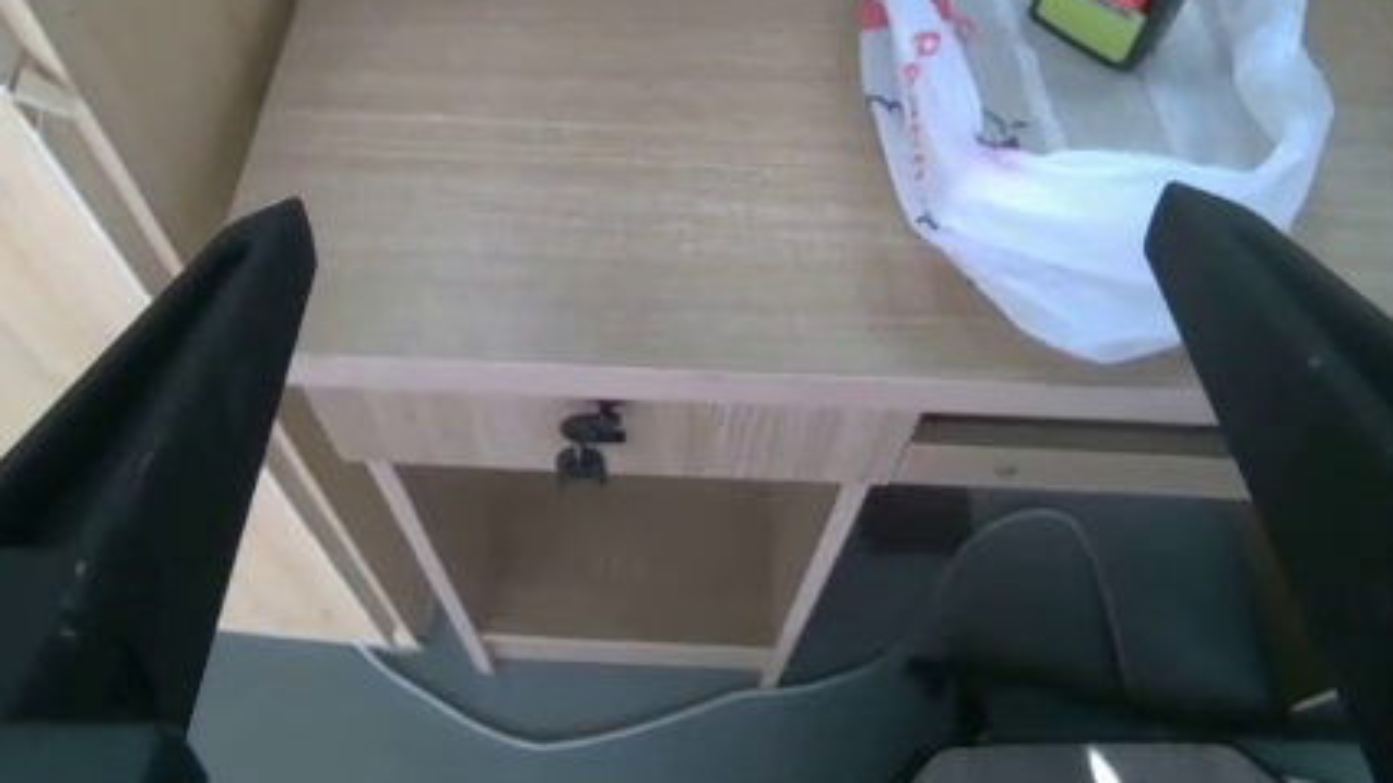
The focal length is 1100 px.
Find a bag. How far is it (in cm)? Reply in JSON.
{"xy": [1070, 158], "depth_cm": 38.7}
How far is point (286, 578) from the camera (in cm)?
85.7
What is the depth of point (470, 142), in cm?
51.5
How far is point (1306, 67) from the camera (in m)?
0.488
